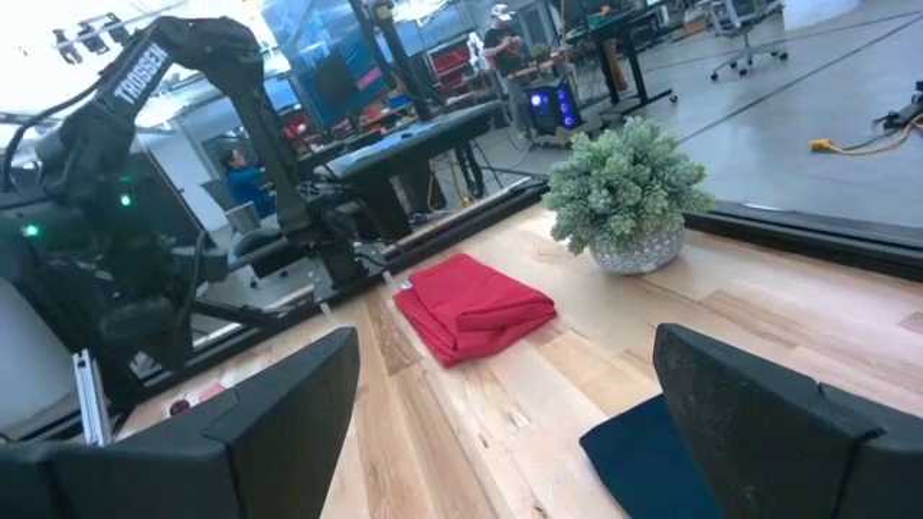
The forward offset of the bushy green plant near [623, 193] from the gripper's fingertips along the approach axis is 30.0 cm.
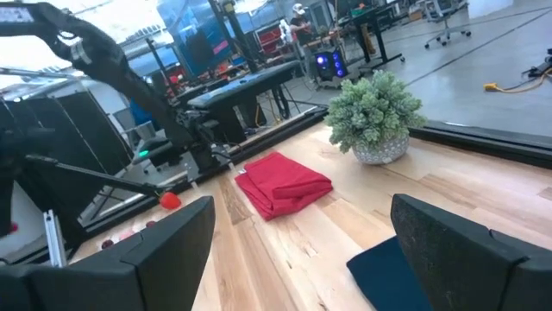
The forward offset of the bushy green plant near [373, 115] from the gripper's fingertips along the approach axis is 30.1 cm.
